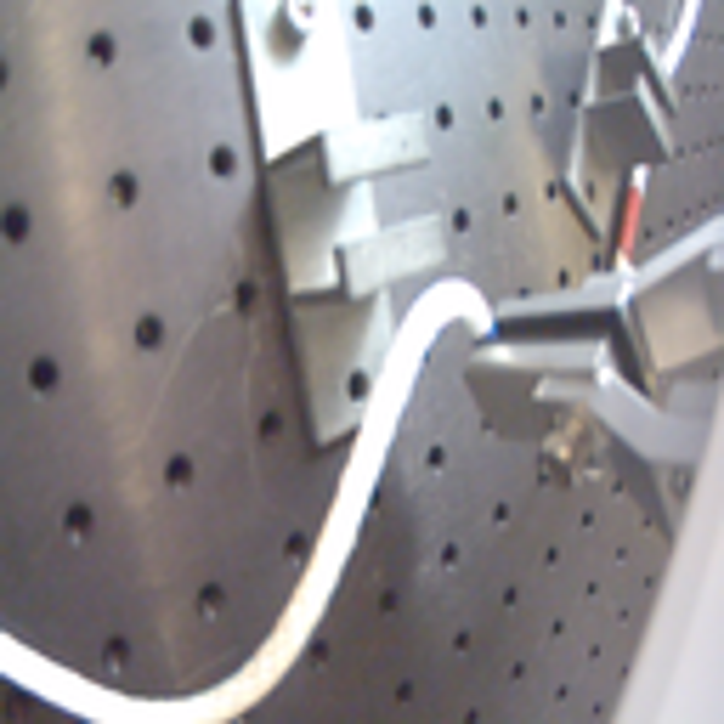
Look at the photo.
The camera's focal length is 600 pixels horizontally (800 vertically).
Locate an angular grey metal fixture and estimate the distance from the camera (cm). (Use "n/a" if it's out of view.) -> (342,183), 12.0 cm
